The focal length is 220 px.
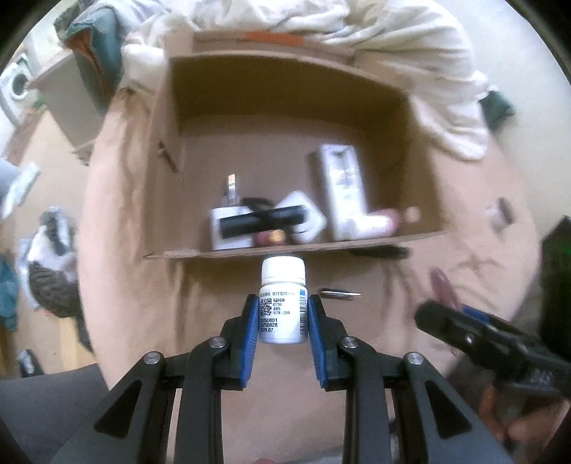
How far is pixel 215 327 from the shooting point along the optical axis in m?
0.20

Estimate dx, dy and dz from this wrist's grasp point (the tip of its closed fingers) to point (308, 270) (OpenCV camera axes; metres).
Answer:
(0.027, -0.005, 0.106)

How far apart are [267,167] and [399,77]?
228 millimetres

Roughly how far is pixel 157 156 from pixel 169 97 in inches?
2.60

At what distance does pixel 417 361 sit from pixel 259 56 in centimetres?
24.7

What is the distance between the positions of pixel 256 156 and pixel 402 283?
0.795 ft

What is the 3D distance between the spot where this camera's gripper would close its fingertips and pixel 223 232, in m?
0.09

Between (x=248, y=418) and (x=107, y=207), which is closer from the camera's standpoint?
(x=248, y=418)

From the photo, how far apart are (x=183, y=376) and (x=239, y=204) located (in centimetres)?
19.5

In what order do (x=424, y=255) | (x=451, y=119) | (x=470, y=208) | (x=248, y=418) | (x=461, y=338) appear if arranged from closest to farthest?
1. (x=461, y=338)
2. (x=248, y=418)
3. (x=424, y=255)
4. (x=470, y=208)
5. (x=451, y=119)

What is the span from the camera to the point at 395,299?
0.24 meters

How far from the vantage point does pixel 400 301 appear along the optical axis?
244 millimetres

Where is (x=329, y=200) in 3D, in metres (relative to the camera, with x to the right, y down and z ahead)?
(0.054, -0.050, 0.251)

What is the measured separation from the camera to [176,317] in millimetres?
192

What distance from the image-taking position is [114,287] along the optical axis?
18.5 cm

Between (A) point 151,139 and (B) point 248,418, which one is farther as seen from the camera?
(B) point 248,418

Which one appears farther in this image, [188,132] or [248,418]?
[188,132]

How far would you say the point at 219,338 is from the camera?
0.265 feet

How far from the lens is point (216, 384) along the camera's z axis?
0.06 metres

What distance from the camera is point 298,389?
0.627ft

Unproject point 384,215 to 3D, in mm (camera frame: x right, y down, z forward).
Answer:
(120, -32, 240)

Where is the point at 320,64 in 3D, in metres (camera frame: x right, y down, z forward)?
(0.037, -0.180, 0.166)

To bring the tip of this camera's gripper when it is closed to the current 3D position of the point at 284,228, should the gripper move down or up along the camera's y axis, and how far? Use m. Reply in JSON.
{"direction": "up", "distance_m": 0.049}

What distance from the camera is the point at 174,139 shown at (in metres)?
0.19

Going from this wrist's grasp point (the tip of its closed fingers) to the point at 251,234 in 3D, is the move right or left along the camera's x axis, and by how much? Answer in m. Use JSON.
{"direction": "left", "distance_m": 0.030}

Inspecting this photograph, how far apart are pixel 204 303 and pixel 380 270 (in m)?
0.21

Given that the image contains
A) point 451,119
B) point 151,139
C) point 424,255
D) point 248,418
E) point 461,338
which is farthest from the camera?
point 451,119
